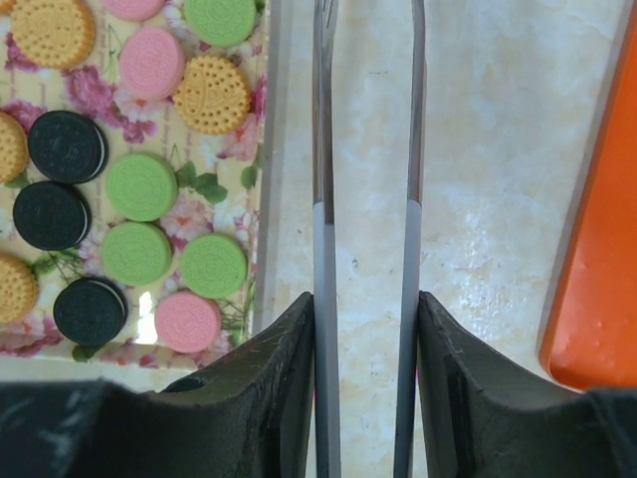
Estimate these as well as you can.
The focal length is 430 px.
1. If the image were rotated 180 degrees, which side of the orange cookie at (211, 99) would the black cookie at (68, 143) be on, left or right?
right
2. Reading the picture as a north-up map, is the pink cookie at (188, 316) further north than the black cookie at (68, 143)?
no
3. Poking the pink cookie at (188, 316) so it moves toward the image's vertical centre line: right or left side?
left
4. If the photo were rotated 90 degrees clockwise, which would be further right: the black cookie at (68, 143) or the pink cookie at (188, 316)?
the black cookie
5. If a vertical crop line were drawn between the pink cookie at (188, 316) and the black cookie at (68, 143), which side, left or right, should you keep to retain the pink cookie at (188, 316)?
right
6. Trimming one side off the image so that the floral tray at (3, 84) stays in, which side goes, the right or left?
right
